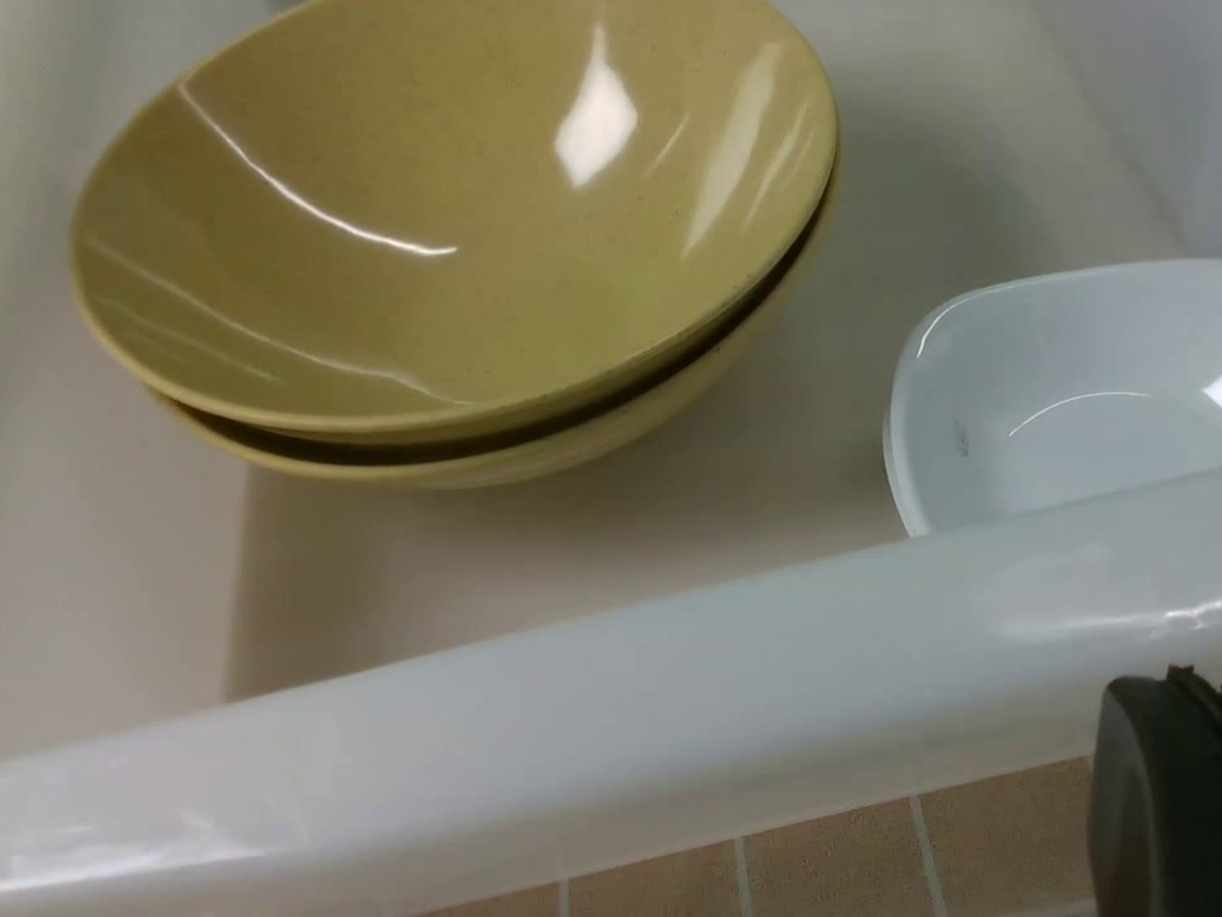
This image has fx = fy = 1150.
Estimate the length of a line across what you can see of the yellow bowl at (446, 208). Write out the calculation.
Real size ≈ 21.0 cm
Edges: (74, 222), (806, 222)
Size in pixels = 806 - 74 = 732 px
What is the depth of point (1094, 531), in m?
0.185
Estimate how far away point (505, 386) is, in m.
0.386
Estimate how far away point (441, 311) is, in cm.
41.0
